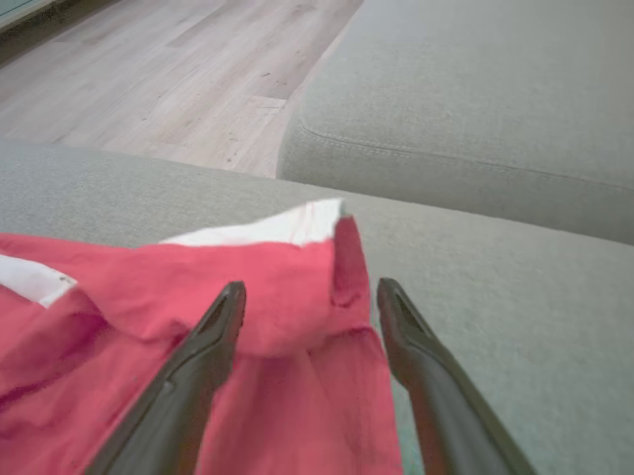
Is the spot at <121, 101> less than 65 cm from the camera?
nope
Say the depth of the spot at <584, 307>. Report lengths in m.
0.18
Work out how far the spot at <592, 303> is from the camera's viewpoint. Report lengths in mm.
186
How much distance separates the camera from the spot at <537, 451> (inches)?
5
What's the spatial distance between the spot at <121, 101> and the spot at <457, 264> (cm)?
133
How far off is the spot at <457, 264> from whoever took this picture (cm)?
21
